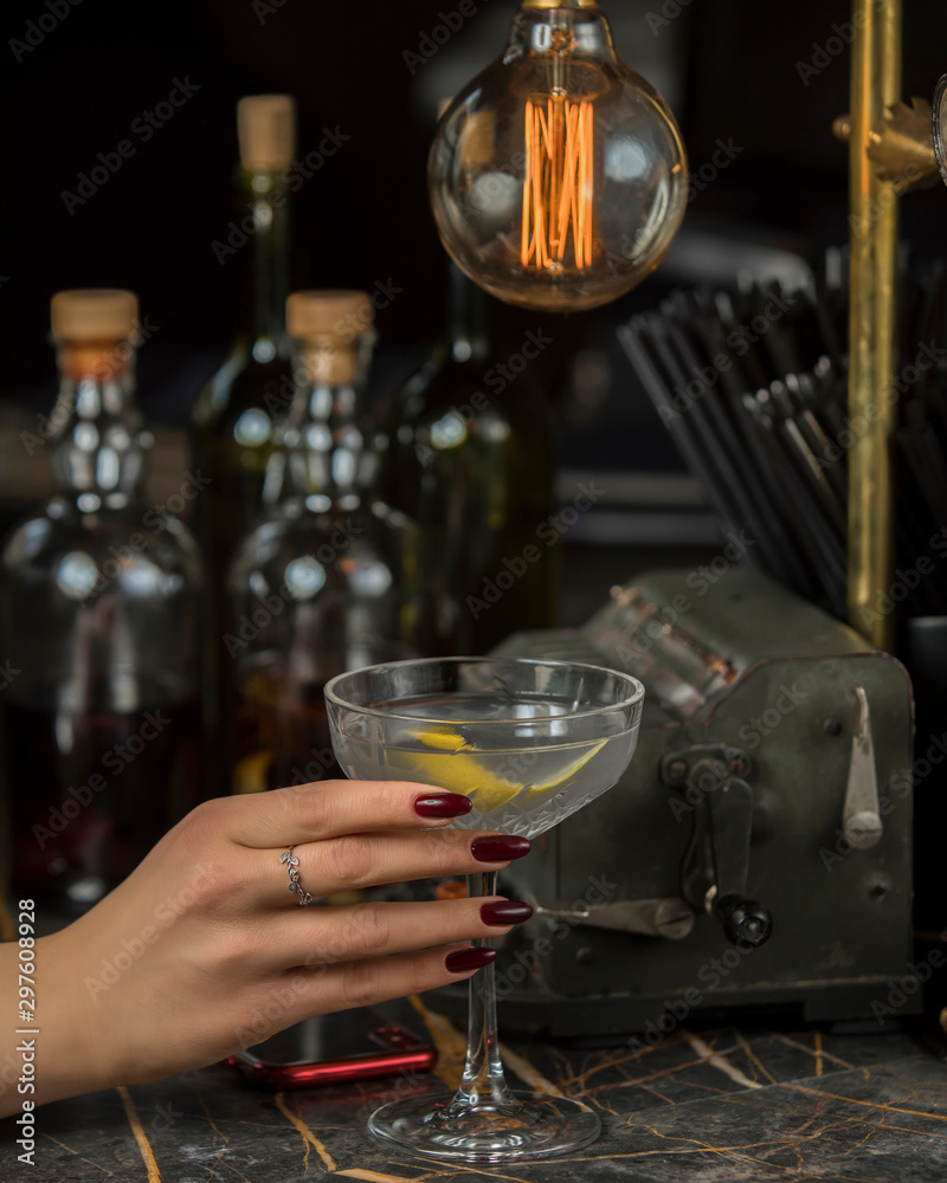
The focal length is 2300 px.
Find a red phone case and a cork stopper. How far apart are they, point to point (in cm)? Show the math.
Red phone case: pixel (343, 1067), depth ~ 76.3 cm
Cork stopper: pixel (329, 333), depth ~ 95.0 cm
Gap in the image plane ~ 26.6 cm
Depth gap = 95.0 - 76.3 = 18.7 cm
Straight-line distance = sqrt(gap in the image plane**2 + depth gap**2) = sqrt(26.6**2 + 18.7**2) = 32.5 cm
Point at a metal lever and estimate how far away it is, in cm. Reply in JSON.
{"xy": [725, 858], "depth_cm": 76.6}
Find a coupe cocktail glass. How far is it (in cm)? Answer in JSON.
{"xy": [510, 789], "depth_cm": 67.5}
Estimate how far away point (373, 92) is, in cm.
137.8
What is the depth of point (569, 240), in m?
0.76
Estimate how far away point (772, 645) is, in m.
0.80
